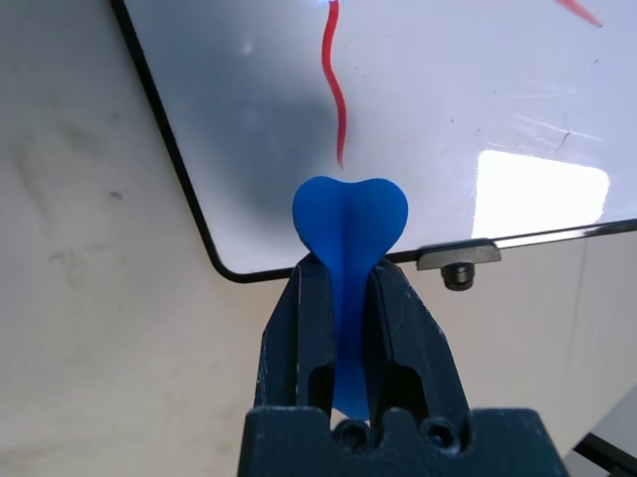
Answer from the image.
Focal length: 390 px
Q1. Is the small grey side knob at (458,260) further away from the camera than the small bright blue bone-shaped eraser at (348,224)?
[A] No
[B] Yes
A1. B

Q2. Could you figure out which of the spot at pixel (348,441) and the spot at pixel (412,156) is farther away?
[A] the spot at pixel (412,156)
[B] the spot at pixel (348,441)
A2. A

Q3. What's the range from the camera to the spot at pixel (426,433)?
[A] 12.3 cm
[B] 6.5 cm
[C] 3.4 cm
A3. B

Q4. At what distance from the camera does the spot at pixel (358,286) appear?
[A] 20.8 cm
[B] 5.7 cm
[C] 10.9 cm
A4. C

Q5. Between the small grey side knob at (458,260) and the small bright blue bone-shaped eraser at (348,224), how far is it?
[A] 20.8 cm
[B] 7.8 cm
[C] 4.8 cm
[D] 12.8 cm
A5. B

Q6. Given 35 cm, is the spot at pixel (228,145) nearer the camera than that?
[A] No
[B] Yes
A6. B

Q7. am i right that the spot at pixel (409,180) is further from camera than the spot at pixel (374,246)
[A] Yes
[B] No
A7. A

